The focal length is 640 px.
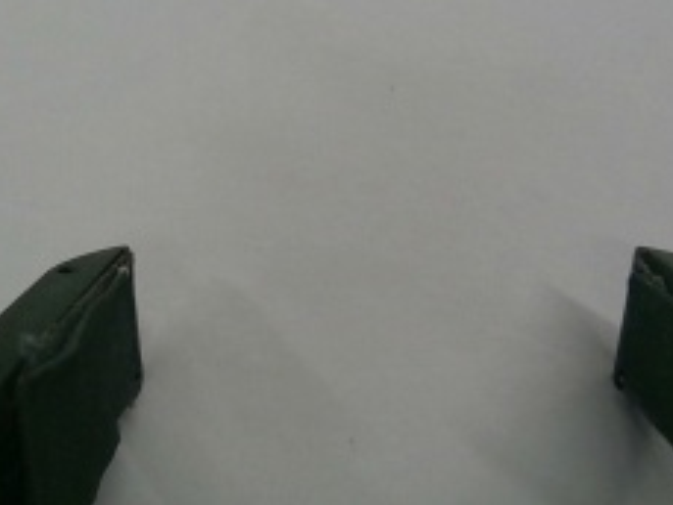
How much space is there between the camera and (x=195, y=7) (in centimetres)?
14.7

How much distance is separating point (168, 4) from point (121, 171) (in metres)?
0.046

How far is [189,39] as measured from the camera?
5.59 inches

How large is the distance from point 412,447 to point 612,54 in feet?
0.343

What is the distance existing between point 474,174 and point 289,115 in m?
0.041

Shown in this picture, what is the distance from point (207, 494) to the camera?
10.6 cm

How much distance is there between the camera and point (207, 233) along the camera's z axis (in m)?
0.124

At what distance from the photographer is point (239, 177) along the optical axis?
0.128 m

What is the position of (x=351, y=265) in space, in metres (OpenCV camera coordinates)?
(0.003, 0.003, 0.124)

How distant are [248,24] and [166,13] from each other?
0.019 meters

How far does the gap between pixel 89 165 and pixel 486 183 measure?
8.1 cm

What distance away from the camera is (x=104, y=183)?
0.412 ft

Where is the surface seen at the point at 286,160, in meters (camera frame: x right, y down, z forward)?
(-0.010, -0.019, 0.131)

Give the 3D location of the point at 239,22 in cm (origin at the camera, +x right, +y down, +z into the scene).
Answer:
(-2.2, -5.3, 14.5)

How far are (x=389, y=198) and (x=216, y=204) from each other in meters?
0.035

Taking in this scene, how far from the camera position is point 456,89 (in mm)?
144

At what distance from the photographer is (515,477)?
4.38 inches

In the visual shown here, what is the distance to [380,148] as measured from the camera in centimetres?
13.4
